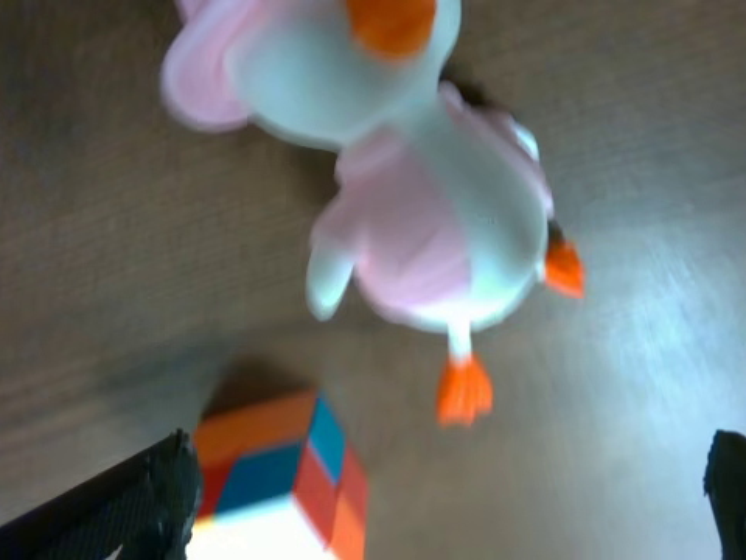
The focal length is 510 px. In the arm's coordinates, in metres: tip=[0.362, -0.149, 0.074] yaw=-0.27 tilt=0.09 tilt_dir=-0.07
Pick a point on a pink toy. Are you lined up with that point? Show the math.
Pink toy: at (437, 231)
Where the gripper would land: (422, 287)
Gap right in the picture ≈ 0.002 m
Gap up in the picture ≈ 0.036 m
Picture right, in the arm's axes = (cos(yaw), sin(yaw)) = (cos(-0.27), sin(-0.27)) = (0.964, -0.267)
Picture up, in the arm's axes = (-sin(yaw), cos(yaw)) = (0.267, 0.964)
Move = gap right × picture right + gap up × picture up = 0.002 × (0.964, -0.267) + 0.036 × (0.267, 0.964) = (0.012, 0.034) m
New position = tip + move = (0.362, -0.149) + (0.012, 0.034) = (0.374, -0.115) m
Length of the move = √(0.012² + 0.034²) = 0.036 m
Lined up (within 0.02 m)? 0.036 ≥ 0.02, so no
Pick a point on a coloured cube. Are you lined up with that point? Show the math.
Coloured cube: at (282, 511)
Where the gripper would land: (422, 287)
Gap right in the picture ≈ -0.041 m
Gap up in the picture ≈ -0.044 m
Picture right, in the arm's axes = (cos(yaw), sin(yaw)) = (cos(-0.27), sin(-0.27)) = (0.964, -0.267)
Picture up, in the arm's axes = (-sin(yaw), cos(yaw)) = (0.267, 0.964)
Move = gap right × picture right + gap up × picture up = -0.041 × (0.964, -0.267) + (-0.044) × (0.267, 0.964) = (-0.051, -0.031) m
New position = tip + move = (0.362, -0.149) + (-0.051, -0.031) = (0.311, -0.180) m
Length of the move = √((-0.051)² + (-0.031)²) = 0.060 m
Lined up (within 0.02 m)? 0.060 ≥ 0.02, so no
